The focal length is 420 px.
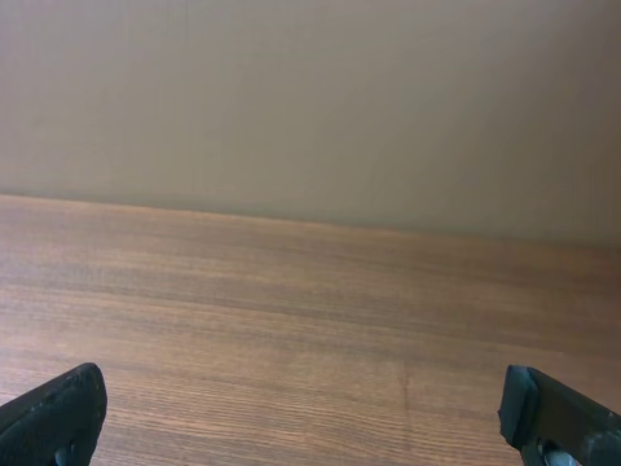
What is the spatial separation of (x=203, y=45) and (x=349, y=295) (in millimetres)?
381

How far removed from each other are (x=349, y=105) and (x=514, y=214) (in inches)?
11.56

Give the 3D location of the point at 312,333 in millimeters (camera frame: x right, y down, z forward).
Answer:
(2, 96, 404)

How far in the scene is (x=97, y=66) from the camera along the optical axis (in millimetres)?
580

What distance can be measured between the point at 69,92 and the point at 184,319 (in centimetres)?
40.9

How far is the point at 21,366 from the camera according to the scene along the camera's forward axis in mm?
343

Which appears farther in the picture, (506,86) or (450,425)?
(506,86)

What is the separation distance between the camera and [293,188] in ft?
2.081

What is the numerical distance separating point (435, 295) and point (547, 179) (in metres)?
0.276

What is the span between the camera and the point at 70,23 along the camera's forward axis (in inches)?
22.02

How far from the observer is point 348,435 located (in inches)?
11.95

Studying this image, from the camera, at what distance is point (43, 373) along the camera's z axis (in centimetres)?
33.7

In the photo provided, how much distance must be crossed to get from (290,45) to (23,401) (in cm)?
55.2

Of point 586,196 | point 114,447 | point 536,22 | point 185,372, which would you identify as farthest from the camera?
point 586,196

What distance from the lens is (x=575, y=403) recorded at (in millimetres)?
74

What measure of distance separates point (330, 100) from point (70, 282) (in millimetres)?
392

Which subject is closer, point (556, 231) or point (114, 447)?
point (114, 447)

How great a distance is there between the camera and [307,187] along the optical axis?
0.631 m

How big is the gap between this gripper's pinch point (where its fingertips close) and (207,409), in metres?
0.255

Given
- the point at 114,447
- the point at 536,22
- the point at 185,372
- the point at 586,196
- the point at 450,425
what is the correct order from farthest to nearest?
1. the point at 586,196
2. the point at 536,22
3. the point at 185,372
4. the point at 450,425
5. the point at 114,447

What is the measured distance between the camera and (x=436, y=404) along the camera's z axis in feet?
1.098

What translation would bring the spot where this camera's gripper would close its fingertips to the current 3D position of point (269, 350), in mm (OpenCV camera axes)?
(-36, 71, 285)

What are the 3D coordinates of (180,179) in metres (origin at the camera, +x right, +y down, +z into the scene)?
(-0.199, -0.082, 0.641)

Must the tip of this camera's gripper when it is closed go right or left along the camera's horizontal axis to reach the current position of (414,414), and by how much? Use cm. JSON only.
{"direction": "right", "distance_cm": 8.1}

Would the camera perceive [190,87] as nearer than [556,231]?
Yes

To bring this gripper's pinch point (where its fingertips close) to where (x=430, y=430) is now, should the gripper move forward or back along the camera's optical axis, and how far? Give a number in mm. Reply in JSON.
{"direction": "forward", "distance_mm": 218}

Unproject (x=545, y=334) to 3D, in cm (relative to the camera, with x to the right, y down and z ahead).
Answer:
(23.9, 10.3, 42.5)
